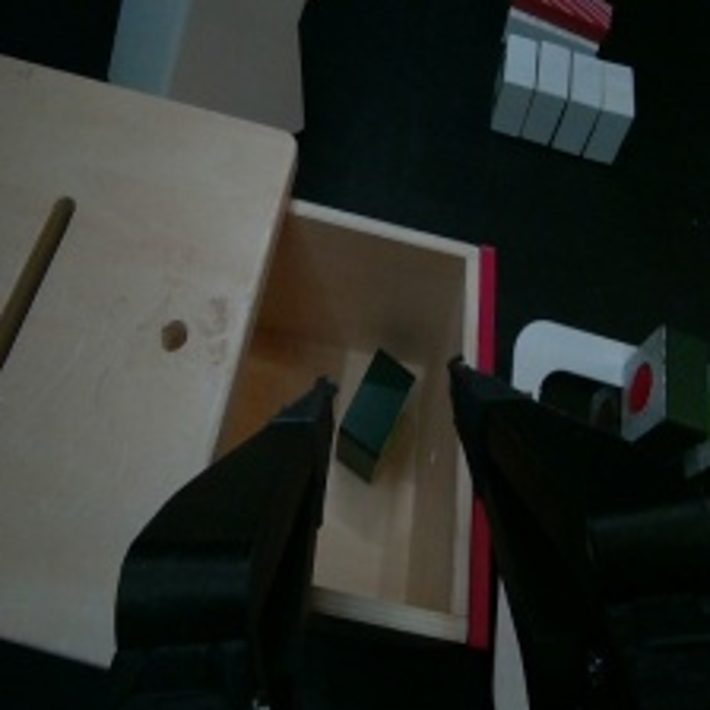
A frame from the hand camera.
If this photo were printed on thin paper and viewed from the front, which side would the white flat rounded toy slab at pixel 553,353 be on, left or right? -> right
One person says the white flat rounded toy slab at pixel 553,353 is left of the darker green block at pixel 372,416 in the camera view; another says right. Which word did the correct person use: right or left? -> right
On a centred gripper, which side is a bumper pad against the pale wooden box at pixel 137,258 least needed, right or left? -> right
